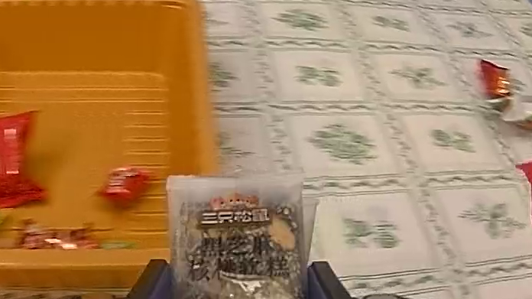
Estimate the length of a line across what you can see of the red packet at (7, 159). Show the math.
True span ≈ 6.1 cm
Edges: (0, 117), (15, 206)
Span in pixels = √((15 − 0)² + (206 − 117)²) = 90 px
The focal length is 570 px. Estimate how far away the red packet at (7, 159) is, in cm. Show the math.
Depth = focal length × true span ÷ span in pixels = 570 × 6.1 ÷ 90 = 38.6 cm
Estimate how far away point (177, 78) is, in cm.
44.2
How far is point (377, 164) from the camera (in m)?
0.433
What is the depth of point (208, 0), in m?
0.587
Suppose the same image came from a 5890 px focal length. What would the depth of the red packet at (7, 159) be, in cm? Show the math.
Depth = focal length × true span ÷ span in pixels = 5890 × 6.1 ÷ 90 = 399.2 cm
